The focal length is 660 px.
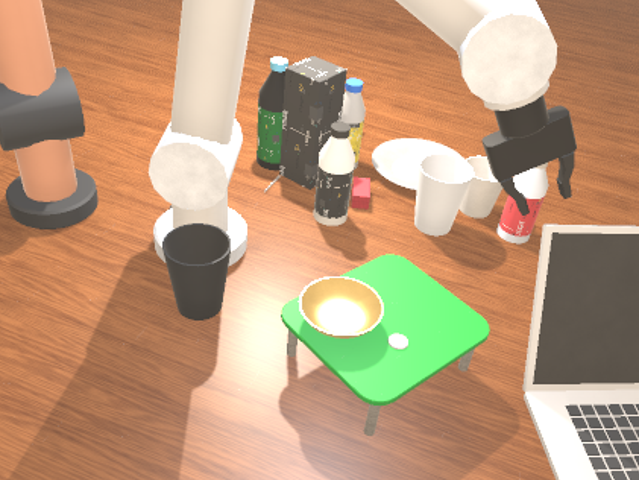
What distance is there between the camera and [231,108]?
86.4 cm

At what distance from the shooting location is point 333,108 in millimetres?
1116

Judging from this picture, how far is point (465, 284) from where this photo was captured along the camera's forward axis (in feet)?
3.31

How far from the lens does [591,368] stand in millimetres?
840

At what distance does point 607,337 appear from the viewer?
833mm

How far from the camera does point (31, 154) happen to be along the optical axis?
0.97 meters

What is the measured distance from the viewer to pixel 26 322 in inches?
34.35

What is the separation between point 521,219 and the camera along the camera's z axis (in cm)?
107.4

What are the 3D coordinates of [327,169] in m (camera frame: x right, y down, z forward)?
(0.012, -0.110, 1.036)

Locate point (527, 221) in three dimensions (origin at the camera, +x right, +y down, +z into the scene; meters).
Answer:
(0.341, -0.031, 1.076)

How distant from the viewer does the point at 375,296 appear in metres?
0.82

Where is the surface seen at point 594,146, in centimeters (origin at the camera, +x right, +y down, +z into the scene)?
(58.2, -19.7, 139.8)
